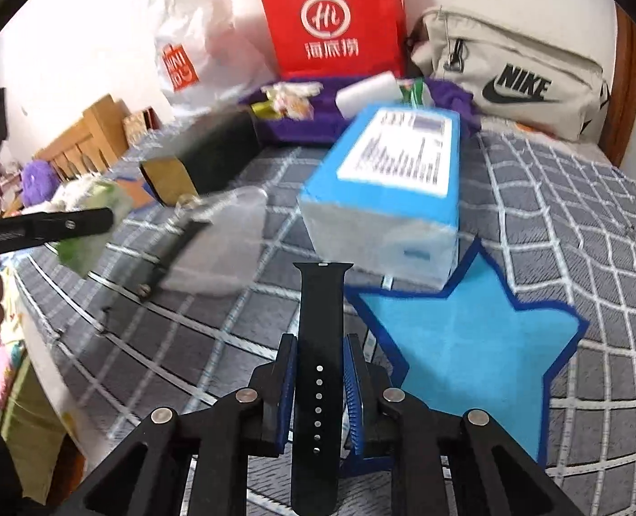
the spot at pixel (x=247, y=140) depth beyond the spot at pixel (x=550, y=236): 12.8 centimeters
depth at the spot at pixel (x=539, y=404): 9.4 centimeters
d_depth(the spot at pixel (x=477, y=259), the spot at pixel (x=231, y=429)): 10.9 centimeters
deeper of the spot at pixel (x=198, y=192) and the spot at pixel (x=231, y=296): the spot at pixel (x=198, y=192)
